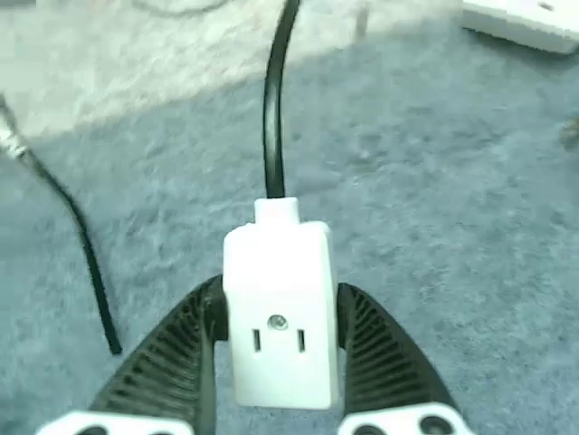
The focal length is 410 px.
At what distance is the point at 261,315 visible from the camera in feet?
0.376

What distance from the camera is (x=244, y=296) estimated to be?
116 millimetres

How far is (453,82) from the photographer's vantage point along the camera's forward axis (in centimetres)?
19.4

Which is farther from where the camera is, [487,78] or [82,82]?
[82,82]

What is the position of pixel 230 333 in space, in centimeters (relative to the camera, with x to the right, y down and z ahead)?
(-2.0, 3.3, 11.6)

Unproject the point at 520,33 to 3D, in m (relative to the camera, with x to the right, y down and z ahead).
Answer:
(0.097, -0.080, 0.178)

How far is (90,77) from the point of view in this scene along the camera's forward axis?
0.726 ft

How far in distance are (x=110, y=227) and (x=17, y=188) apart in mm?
60

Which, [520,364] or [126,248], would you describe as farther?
[126,248]

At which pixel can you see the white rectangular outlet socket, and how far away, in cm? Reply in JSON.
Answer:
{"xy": [278, 271], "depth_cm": 11.5}

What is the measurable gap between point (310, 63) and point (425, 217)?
95 mm

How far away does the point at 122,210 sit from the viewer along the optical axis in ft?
0.723

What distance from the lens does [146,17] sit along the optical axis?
21.6cm

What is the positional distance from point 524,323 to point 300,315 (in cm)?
13.3

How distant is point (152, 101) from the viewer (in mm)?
216

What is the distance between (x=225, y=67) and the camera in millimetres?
210

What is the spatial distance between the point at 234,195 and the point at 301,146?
0.141 feet
